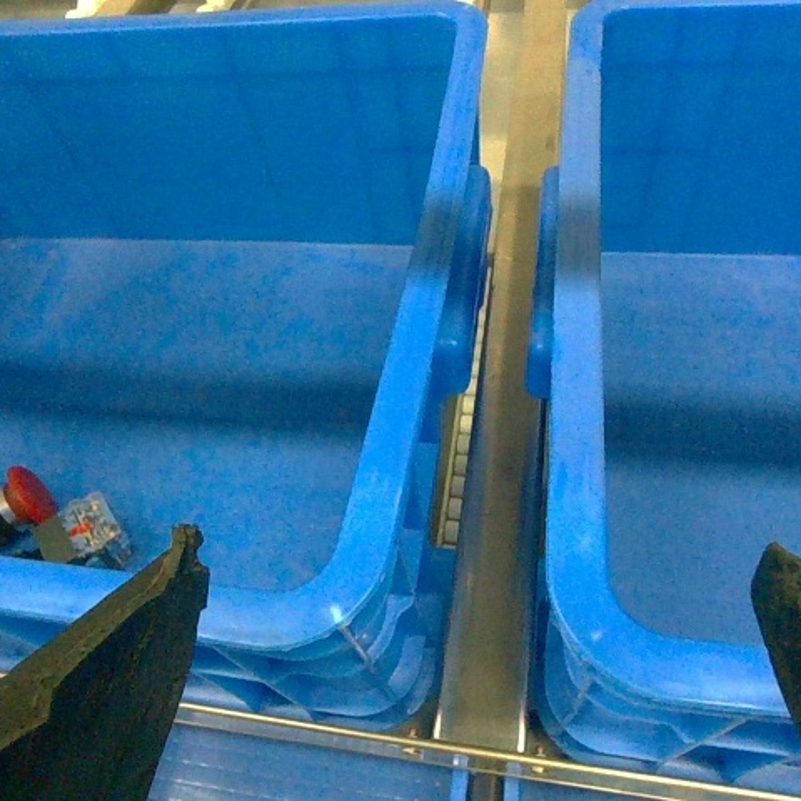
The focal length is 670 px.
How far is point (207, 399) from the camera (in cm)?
41.2
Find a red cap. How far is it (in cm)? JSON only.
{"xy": [29, 499], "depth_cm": 35.0}
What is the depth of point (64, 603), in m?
0.173
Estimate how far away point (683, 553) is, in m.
0.326
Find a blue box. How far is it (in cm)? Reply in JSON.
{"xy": [181, 246], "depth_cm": 48.6}
